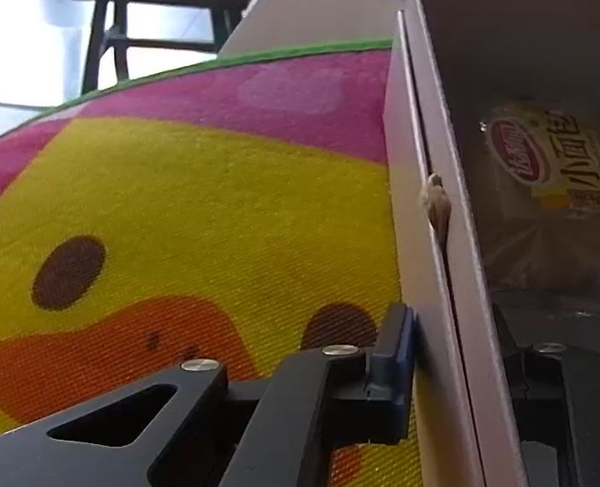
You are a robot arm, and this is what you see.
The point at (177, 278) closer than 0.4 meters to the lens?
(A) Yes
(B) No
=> A
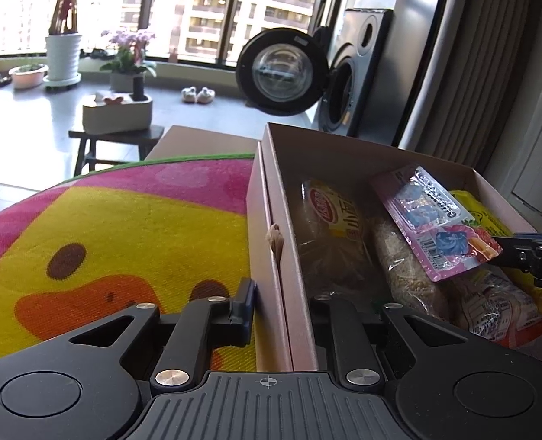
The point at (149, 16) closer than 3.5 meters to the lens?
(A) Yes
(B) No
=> A
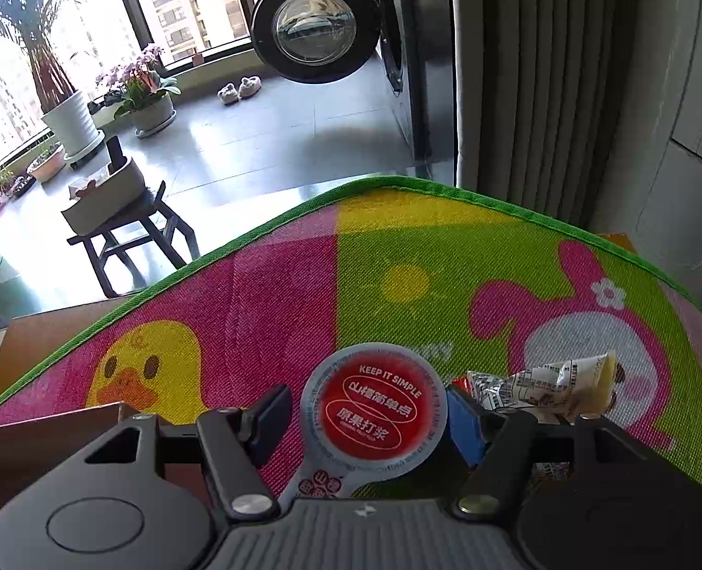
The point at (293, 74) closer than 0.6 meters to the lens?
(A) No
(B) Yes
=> A
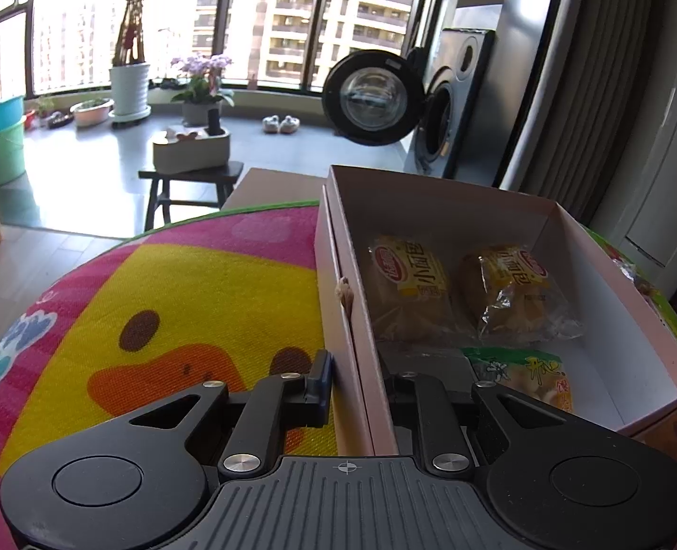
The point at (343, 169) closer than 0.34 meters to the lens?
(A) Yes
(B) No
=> A
